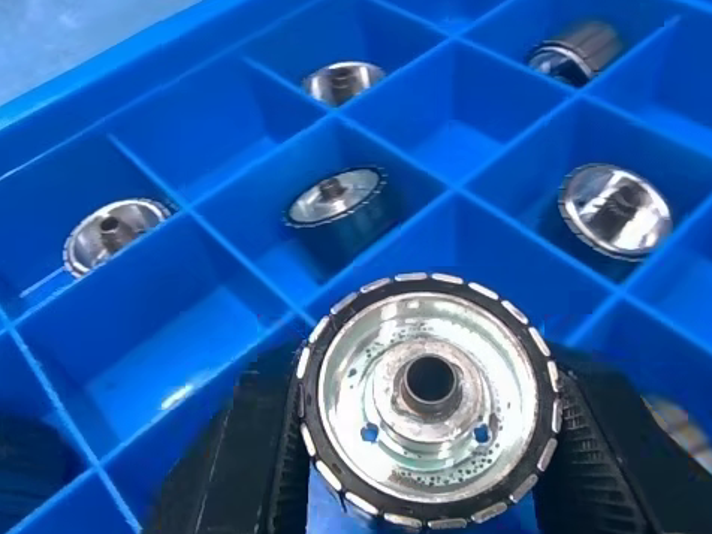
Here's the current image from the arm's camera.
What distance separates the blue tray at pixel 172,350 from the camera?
It's about 17.0 cm away.

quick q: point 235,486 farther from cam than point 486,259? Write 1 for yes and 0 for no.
0

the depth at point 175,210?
The camera is 17.0 cm from point 175,210.

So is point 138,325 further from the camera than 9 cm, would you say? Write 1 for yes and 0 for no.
1

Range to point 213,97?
Depth: 19.3 cm.

